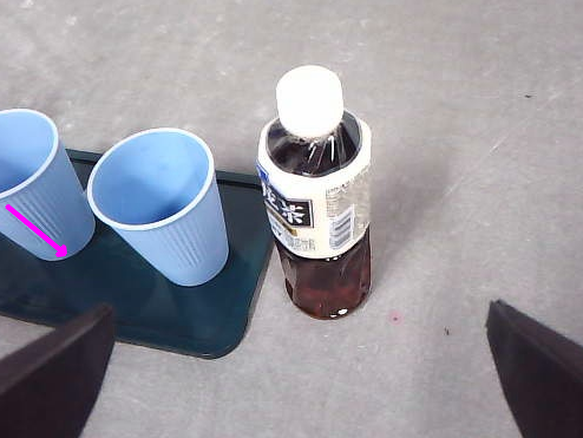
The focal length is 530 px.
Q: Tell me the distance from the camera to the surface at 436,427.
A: 35.4cm
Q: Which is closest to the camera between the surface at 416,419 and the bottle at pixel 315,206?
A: the bottle at pixel 315,206
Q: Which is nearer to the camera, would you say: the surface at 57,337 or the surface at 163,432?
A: the surface at 57,337
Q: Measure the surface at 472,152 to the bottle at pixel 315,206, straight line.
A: 25.2cm
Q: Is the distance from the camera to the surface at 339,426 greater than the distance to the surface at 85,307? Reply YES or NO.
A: NO
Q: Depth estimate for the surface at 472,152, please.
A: 46.7cm
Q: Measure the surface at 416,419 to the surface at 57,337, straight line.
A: 30.3cm
